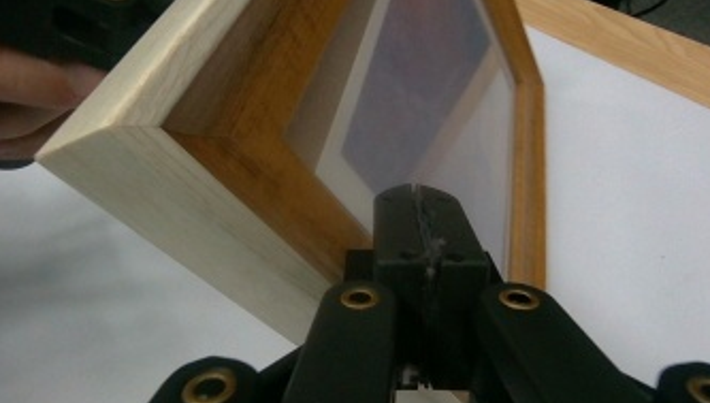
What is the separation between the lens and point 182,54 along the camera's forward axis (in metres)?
0.07

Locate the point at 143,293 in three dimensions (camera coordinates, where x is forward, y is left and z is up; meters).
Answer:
(0.264, 0.119, -0.052)

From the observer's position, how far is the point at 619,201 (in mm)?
264

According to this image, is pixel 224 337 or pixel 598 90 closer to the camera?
pixel 224 337

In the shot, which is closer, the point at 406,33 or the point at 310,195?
the point at 310,195

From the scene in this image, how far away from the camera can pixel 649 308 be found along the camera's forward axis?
222mm

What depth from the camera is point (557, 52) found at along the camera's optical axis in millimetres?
359

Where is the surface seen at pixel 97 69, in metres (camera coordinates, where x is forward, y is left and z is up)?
(0.131, 0.072, 0.037)

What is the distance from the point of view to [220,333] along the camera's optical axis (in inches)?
9.55

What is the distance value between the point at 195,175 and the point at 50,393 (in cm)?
22.9

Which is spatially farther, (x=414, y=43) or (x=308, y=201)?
(x=414, y=43)

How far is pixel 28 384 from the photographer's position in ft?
0.78

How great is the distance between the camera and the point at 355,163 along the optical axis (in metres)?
0.11

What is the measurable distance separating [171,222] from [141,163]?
0.048 ft

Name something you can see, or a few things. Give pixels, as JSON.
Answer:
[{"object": "glass", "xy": [416, 88]}]

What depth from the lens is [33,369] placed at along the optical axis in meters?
0.24

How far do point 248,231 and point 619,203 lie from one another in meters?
0.25

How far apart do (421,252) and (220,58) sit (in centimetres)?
4.7
